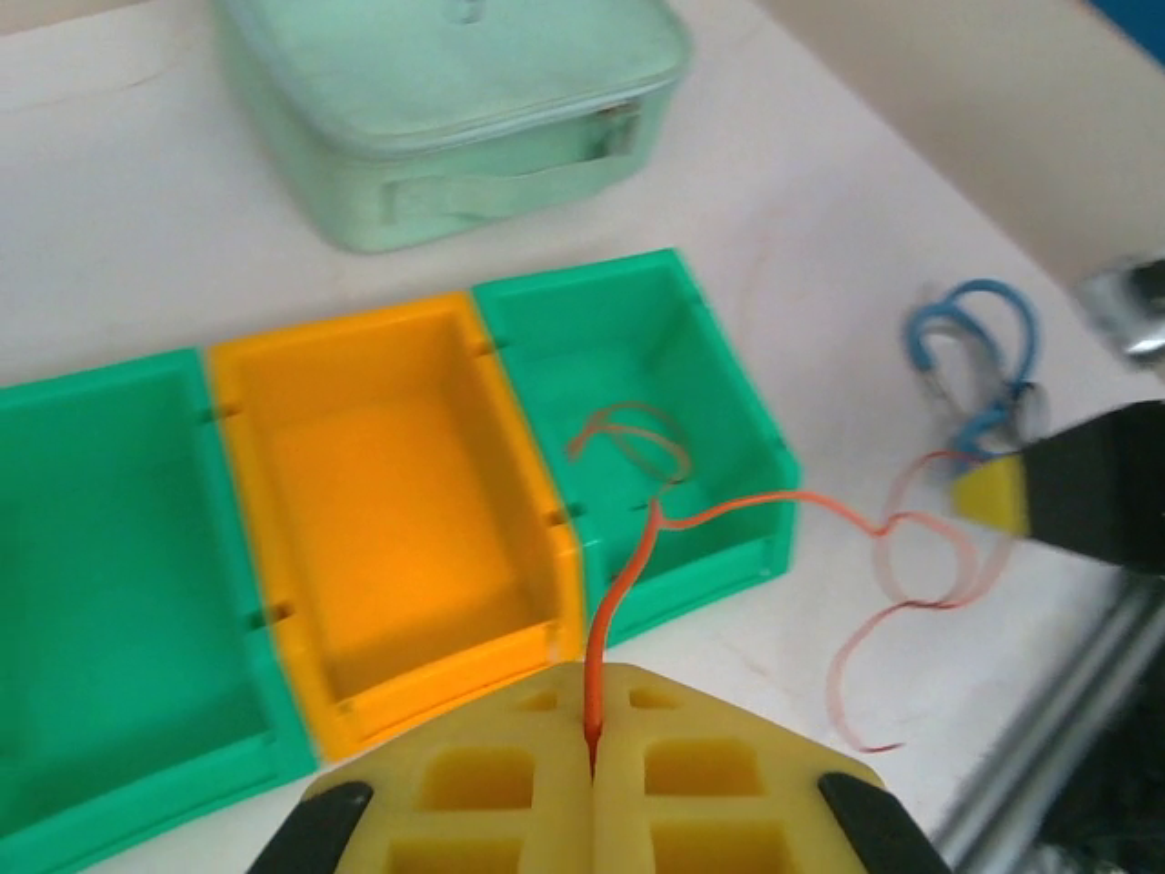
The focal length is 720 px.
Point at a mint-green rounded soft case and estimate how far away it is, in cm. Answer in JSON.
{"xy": [455, 110], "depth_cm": 38.5}
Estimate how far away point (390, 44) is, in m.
0.395
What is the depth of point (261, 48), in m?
0.374
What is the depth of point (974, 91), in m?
0.612
